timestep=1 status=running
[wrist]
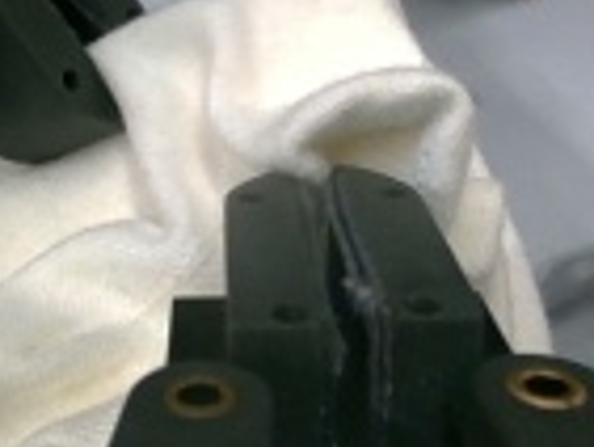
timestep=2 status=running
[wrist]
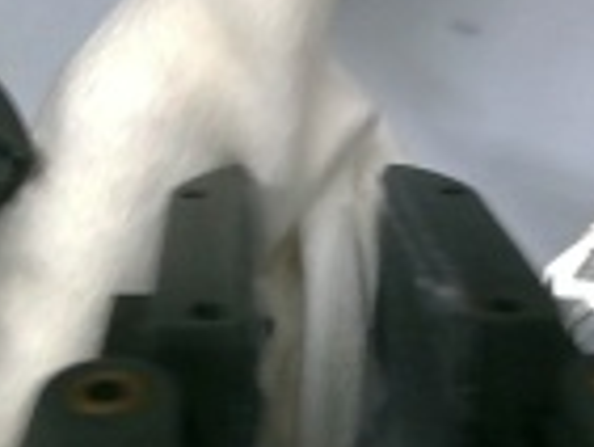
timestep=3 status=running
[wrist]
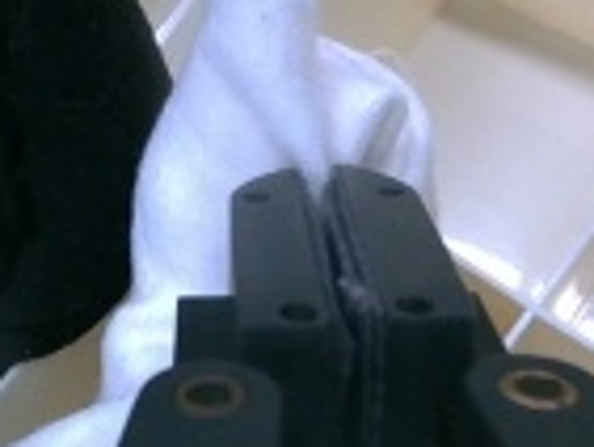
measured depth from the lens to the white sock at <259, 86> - 100mm
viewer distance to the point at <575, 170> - 177mm
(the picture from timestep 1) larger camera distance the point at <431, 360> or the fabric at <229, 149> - the fabric at <229, 149>
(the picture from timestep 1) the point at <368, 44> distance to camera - 110mm
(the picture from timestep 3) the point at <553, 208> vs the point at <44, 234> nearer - the point at <44, 234>
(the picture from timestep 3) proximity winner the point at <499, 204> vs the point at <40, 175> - the point at <40, 175>
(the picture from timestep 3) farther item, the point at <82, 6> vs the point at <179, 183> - the point at <82, 6>
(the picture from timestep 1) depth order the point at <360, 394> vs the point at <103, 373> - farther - the point at <103, 373>
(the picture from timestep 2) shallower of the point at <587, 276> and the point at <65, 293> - the point at <65, 293>
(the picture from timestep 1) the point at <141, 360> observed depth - 98mm
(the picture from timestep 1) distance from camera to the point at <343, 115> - 99mm
